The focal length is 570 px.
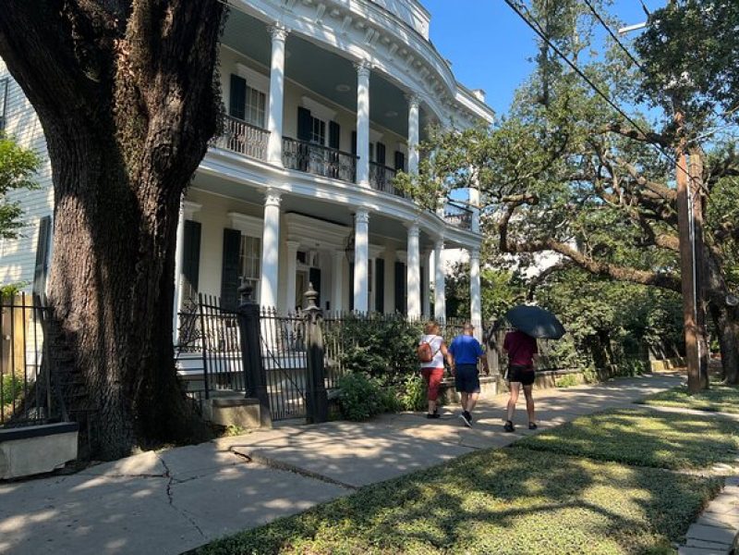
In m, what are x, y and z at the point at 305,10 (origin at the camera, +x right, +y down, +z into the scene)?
(-1.57, -6.52, 13.93)

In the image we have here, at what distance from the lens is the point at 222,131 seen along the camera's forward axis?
6.58m

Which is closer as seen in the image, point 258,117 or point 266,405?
point 266,405

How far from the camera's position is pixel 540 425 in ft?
28.2

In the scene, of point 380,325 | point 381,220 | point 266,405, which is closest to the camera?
point 266,405

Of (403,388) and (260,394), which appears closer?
(260,394)

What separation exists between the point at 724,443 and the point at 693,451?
3.41ft

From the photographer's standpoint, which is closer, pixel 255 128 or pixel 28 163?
pixel 28 163

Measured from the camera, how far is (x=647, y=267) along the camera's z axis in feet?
86.6

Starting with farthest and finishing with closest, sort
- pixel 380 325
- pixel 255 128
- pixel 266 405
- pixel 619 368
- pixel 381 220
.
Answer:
pixel 619 368 > pixel 381 220 > pixel 255 128 > pixel 380 325 > pixel 266 405

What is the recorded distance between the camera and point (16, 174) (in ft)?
36.9

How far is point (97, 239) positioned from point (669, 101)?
13695 mm

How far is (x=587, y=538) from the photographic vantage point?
12.3ft

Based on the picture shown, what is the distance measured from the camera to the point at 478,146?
45.0ft

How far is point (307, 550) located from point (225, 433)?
3675 millimetres

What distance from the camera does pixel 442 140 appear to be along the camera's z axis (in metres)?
14.7

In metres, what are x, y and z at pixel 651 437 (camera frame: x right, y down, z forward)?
(3.80, 2.16, 7.66)

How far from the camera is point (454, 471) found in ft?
18.2

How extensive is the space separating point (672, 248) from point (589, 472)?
1413 centimetres

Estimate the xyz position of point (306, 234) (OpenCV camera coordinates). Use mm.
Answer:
(-1845, -1252, 16594)

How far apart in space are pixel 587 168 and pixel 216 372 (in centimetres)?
1412

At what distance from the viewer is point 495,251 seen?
26.6 meters

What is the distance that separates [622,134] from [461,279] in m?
9.72
